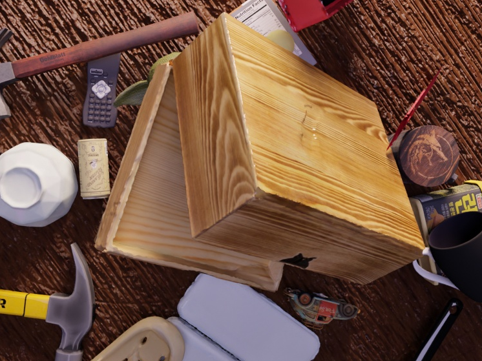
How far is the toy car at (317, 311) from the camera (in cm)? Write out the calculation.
Endpoints: (288, 298), (359, 312)
Real size ≈ 10.1 cm
Apparent size = √((359 - 288)² + (312 - 298)²) = 72 px
Focal length ≈ 590 px
Depth = focal length · real size / apparent size = 590 · 10.1 / 72 = 82.8 cm
